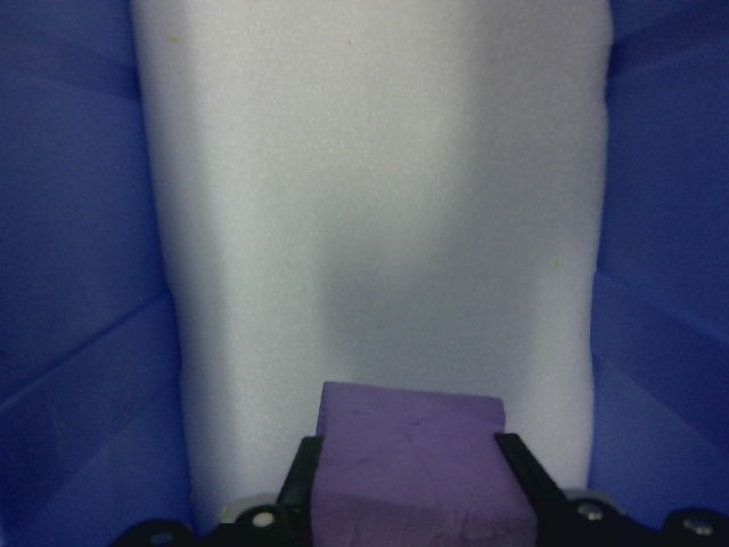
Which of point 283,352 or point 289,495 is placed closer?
point 289,495

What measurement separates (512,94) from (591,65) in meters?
0.030

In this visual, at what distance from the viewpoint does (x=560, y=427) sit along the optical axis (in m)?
0.221

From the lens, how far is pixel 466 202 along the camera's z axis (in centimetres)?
20.1

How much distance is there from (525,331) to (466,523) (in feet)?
0.342

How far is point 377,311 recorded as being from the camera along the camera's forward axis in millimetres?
211

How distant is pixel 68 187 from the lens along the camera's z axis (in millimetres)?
151

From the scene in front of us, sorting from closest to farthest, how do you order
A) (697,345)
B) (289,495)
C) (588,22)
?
(289,495) < (697,345) < (588,22)

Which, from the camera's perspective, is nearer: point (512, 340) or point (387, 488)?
point (387, 488)

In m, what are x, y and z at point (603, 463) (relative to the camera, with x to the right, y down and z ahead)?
(0.095, 0.077, 0.214)

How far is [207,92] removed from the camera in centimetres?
19.3

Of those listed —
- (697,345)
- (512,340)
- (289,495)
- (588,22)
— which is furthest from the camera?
(512,340)

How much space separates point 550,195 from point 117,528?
18.9 centimetres

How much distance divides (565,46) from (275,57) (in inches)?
4.11

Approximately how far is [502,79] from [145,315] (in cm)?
15.4

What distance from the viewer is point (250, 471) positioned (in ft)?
0.738

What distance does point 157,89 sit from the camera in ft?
0.631

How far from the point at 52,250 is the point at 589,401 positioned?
0.202 m

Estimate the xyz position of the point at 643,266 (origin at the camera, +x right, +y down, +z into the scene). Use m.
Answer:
(0.092, -0.003, 0.177)

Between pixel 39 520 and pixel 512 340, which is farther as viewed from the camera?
pixel 512 340

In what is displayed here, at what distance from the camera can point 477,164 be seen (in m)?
0.198

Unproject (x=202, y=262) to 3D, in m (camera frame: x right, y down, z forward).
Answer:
(-0.065, -0.004, 0.207)

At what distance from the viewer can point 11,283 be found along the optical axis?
12.6 centimetres
